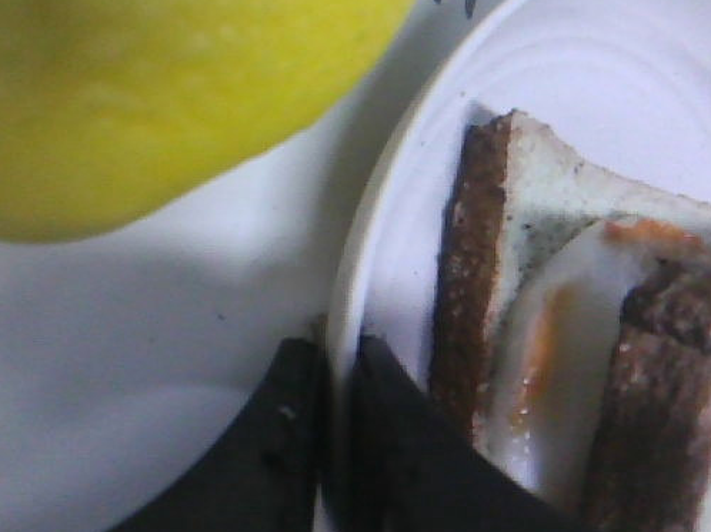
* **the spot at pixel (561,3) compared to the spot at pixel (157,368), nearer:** spot at pixel (157,368)
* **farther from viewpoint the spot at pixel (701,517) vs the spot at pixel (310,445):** spot at pixel (701,517)
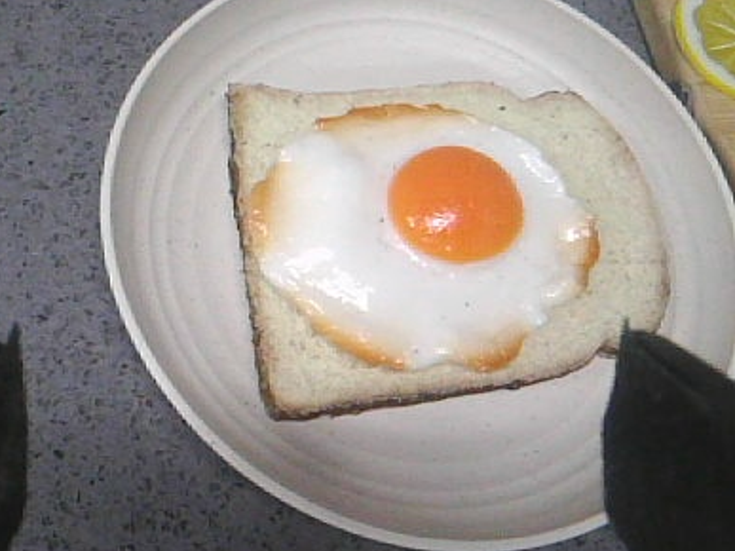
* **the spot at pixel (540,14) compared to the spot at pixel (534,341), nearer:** spot at pixel (534,341)
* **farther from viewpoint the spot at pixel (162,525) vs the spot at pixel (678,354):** spot at pixel (162,525)
